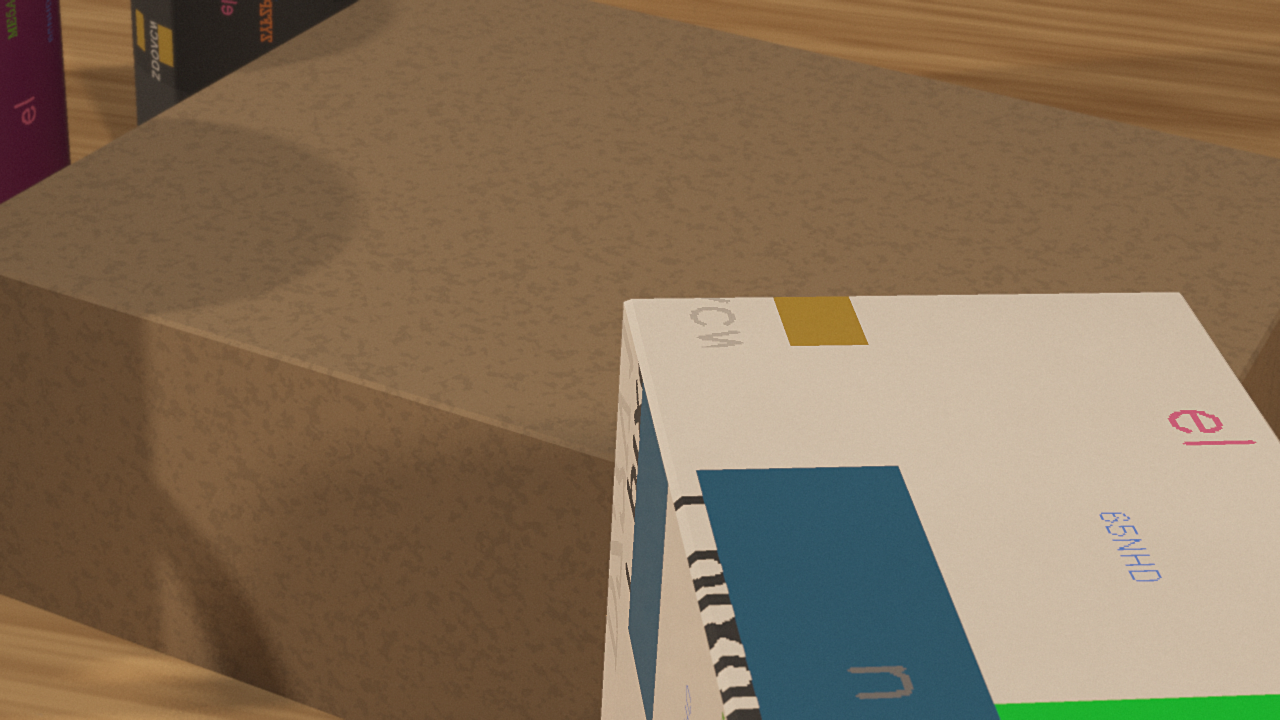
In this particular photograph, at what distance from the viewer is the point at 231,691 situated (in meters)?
0.47

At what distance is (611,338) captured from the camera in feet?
1.47

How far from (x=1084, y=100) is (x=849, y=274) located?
30.1 cm

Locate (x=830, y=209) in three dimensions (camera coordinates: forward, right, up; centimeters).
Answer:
(50.0, 3.9, 3.1)

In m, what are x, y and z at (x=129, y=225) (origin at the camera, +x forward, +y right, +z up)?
(0.477, -0.099, 0.026)

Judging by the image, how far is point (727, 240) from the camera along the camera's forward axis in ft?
1.59

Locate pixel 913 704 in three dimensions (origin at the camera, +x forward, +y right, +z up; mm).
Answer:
(216, 24, -30)

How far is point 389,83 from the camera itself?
0.55 m

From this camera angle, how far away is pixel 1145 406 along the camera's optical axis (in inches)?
10.41

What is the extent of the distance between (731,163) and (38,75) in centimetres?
16.1

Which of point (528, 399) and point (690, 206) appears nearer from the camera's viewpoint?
point (528, 399)

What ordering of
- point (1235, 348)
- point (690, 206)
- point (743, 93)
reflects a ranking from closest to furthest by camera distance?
point (1235, 348)
point (690, 206)
point (743, 93)

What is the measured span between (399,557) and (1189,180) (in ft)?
0.63

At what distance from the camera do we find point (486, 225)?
485mm

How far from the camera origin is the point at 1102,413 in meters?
0.26

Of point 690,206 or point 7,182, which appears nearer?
point 690,206

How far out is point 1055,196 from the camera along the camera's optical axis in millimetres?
511

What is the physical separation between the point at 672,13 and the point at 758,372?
545 millimetres

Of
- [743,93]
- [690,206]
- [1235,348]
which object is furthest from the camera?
[743,93]

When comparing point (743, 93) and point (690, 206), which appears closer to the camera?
point (690, 206)

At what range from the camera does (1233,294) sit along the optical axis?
476 millimetres

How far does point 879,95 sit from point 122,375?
0.19 m

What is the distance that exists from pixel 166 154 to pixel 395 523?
4.39 inches
